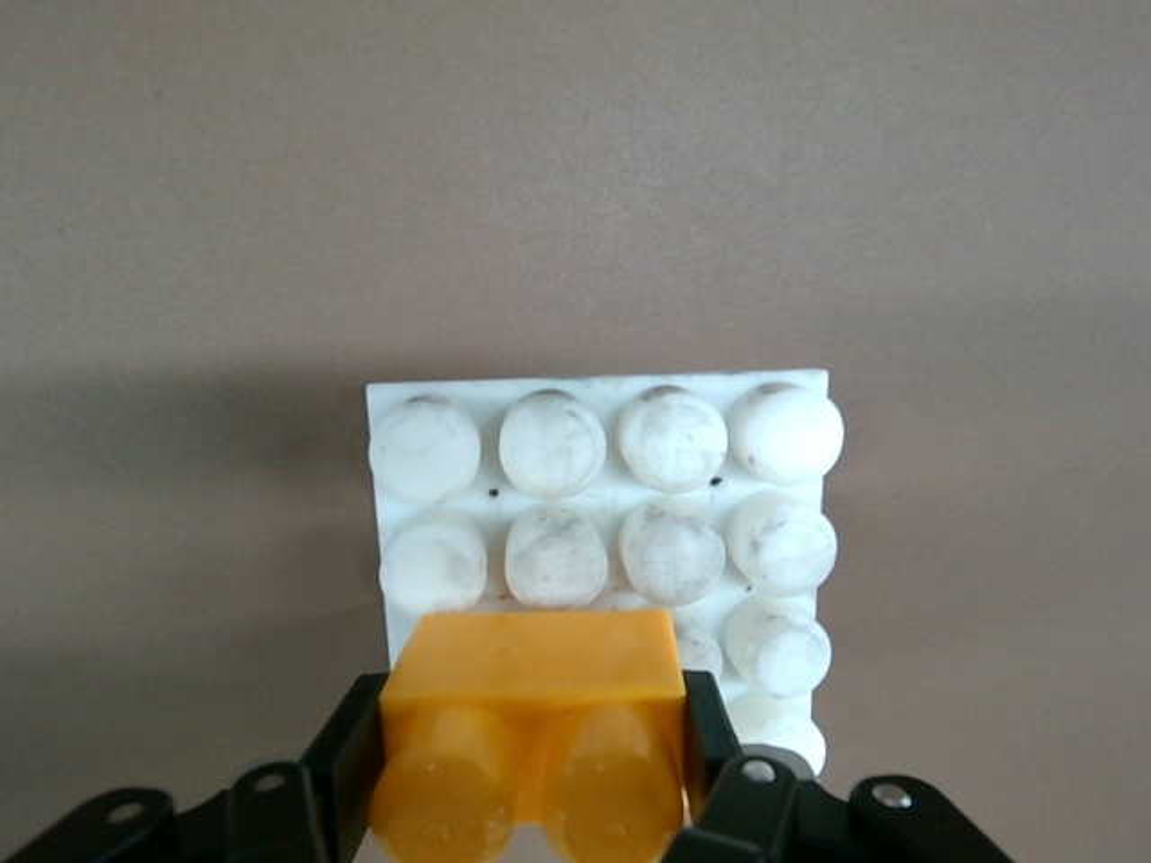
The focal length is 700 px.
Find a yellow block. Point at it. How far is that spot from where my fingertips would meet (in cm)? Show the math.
Where the fingertips would meet: pixel (537, 702), depth: about 16.4 cm
Yellow block: pixel (542, 718), depth: about 13.6 cm
Forward = object depth - fingertip depth = 13.6 - 16.4 = -2.8 cm
Right of the fingertips: about 0.3 cm
Down from the fingertips: about -0.8 cm
Straight-line distance = sqrt(forward^2 + right^2 + down^2) = sqrt((-2.8)^2 + 0.3^2 + (-0.8)^2) = 2.9 cm
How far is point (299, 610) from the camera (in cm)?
20.0
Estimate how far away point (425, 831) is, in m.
0.122
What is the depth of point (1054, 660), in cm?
23.4
